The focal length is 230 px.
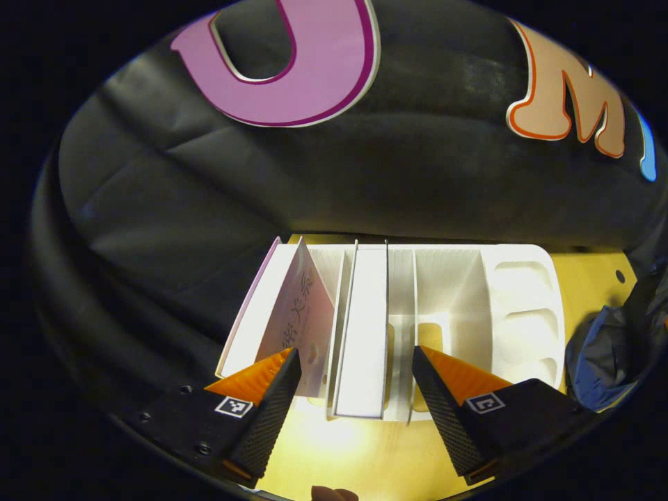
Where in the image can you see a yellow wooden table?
(588, 278)

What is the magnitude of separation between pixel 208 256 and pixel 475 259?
20.37 inches

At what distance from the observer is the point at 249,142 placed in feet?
0.875

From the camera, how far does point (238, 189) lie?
0.350 m

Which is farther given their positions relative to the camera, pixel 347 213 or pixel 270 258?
pixel 347 213

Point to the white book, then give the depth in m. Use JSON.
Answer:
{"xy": [361, 334], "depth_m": 0.130}

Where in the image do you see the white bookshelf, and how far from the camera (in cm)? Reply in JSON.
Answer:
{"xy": [521, 314], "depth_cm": 18.1}

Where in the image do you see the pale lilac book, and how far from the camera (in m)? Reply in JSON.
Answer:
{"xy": [296, 314], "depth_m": 0.205}

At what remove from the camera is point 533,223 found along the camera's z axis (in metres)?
0.302

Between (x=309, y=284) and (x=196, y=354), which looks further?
(x=196, y=354)

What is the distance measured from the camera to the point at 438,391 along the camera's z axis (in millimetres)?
78

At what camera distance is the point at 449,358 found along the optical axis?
4.09 inches

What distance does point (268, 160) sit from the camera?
0.292 meters

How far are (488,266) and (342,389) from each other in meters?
0.227

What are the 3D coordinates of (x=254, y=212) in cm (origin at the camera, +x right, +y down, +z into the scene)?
(-15.3, -8.2, 40.2)

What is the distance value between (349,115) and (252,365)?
0.285 meters

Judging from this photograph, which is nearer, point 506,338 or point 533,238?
point 506,338

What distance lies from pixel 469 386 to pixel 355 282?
113 millimetres

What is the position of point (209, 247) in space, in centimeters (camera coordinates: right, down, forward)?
(-28.0, -0.9, 44.7)

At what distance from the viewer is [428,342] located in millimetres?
316

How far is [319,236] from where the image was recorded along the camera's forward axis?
507mm
